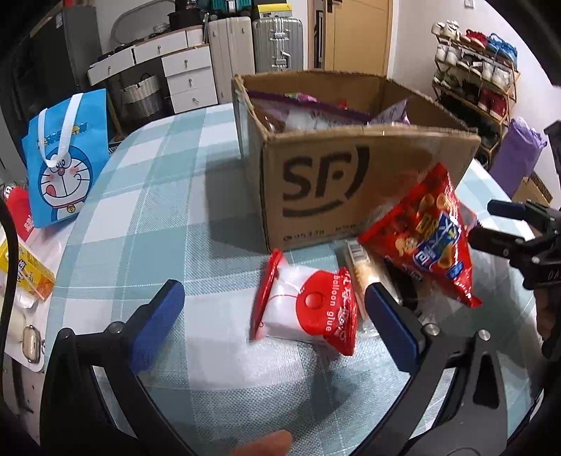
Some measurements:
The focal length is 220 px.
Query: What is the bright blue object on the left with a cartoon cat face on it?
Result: A bag with handles
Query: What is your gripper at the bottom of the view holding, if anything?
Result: Nothing
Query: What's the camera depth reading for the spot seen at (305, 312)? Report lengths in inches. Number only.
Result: 6.1
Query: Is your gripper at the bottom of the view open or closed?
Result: My gripper is open.
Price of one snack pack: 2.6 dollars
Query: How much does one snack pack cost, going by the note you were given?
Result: One snack pack costs 2.6 dollars.
